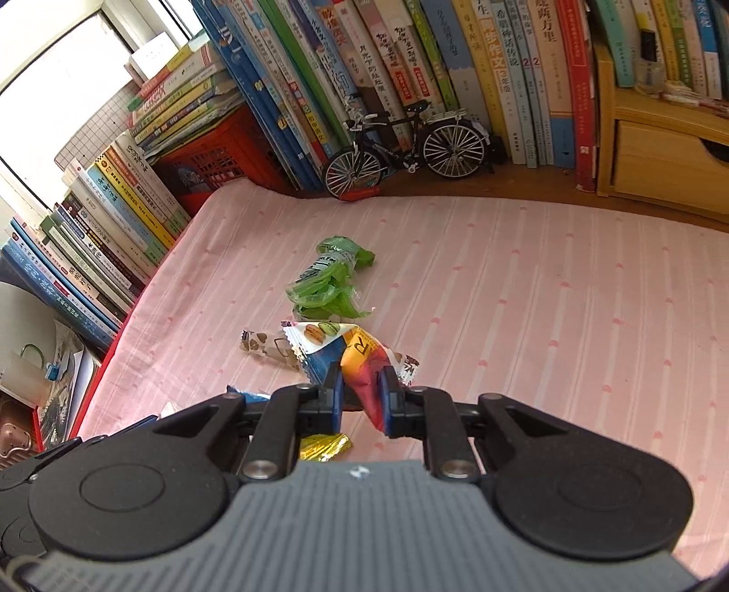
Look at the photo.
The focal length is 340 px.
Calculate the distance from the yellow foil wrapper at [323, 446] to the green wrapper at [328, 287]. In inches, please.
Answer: ~4.3 inches
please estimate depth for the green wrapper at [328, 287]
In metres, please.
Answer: ~0.228 metres
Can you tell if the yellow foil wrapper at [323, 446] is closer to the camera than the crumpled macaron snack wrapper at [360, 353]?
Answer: No
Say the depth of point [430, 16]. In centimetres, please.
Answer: ~22.0 centimetres
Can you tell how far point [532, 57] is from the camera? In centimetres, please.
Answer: ~20.8 centimetres
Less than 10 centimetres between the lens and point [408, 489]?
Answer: Yes
